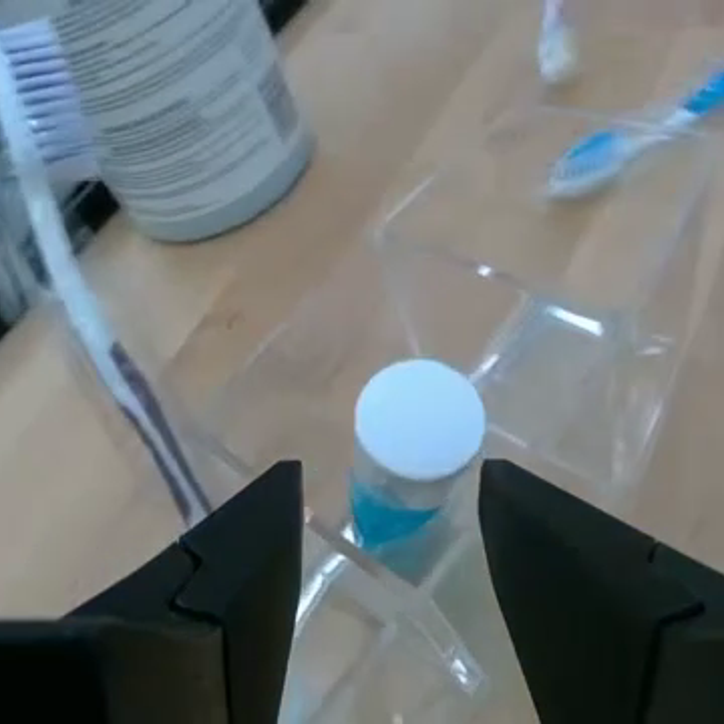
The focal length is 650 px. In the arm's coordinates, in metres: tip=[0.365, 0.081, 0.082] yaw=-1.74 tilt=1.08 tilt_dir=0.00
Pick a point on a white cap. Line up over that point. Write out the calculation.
White cap: pixel (417, 413)
Where the gripper would land: (463, 648)
Error right in the image ≈ 0.005 m (as if seen from straight overhead; perspective puts the point's pixel left of the landing spot)
Error up in the image ≈ 0.016 m
Image right, in the arm's axes = (cos(yaw), sin(yaw)) = (cos(-1.74), sin(-1.74)) = (-0.168, -0.986)
Image up, in the arm's axes = (-sin(yaw), cos(yaw)) = (0.986, -0.168)
Move = error right × image right + error up × image up = 0.005 × (-0.168, -0.986) + 0.016 × (0.986, -0.168) = (0.015, -0.008) m
Target = tip + move = (0.365, 0.081) + (0.015, -0.008) = (0.380, 0.073) m
Length of the move = √(0.015² + (-0.008)²) = 0.017 m
Lined up before the move (within 0.02 m)? 0.017 < 0.02, so yes
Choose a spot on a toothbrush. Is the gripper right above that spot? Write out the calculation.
Toothbrush: pixel (596, 159)
Where the gripper would land: (463, 648)
Error right in the image ≈ 0.081 m
Error up in the image ≈ 0.183 m
Image right, in the arm's axes = (cos(yaw), sin(yaw)) = (cos(-1.74), sin(-1.74)) = (-0.168, -0.986)
Image up, in the arm's axes = (-sin(yaw), cos(yaw)) = (0.986, -0.168)
Move = error right × image right + error up × image up = 0.081 × (-0.168, -0.986) + 0.183 × (0.986, -0.168) = (0.167, -0.111) m
Target = tip + move = (0.365, 0.081) + (0.167, -0.111) = (0.532, -0.030) m
Length of the move = √(0.167² + (-0.111)²) = 0.201 m
Lined up (within 0.02 m)? 0.201 ≥ 0.02, so no
